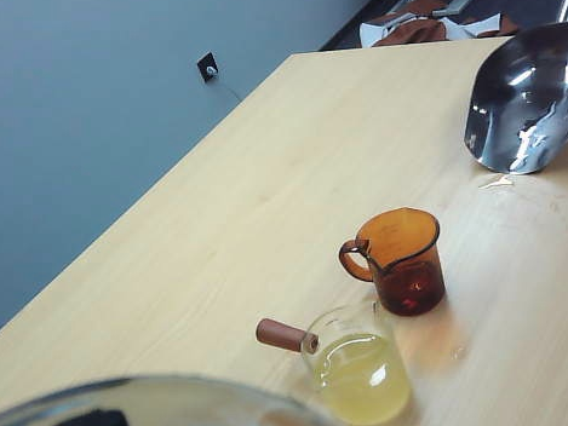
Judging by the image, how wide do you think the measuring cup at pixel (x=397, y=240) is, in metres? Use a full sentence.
The real width of the measuring cup at pixel (x=397, y=240) is roughly 0.077 metres.
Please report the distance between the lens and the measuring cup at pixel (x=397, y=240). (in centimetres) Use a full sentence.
The measuring cup at pixel (x=397, y=240) appears at a camera distance of 42.0 centimetres.
